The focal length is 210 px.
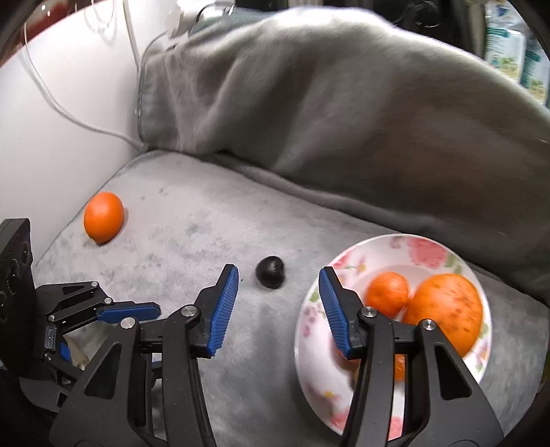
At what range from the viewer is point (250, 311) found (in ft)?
0.55

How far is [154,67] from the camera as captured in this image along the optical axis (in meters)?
0.25

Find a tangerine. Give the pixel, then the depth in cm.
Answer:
(387,292), 13.3 cm

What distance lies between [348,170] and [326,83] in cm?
8.8

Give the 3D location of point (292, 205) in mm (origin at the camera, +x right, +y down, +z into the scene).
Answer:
(18, -14, 245)

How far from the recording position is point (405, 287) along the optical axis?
13.0 centimetres

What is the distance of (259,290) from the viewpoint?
18.1 cm

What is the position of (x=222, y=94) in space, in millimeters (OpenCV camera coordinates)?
(-61, -139, 206)

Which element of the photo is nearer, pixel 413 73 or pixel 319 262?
pixel 413 73

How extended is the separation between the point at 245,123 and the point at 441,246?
246 millimetres

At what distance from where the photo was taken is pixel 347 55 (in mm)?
124

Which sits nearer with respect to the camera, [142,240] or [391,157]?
[391,157]

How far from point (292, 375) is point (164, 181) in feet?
1.03

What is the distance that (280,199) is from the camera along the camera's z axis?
25.3 cm

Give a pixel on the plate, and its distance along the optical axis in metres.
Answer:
[395, 244], 0.166 metres

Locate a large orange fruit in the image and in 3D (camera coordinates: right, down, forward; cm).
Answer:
(443, 309), at (10.8, 6.0, 9.5)

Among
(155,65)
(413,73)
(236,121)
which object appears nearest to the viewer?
(413,73)

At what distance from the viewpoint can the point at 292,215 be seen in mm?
234

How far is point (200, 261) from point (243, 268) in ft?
0.16

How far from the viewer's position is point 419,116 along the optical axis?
0.12 m
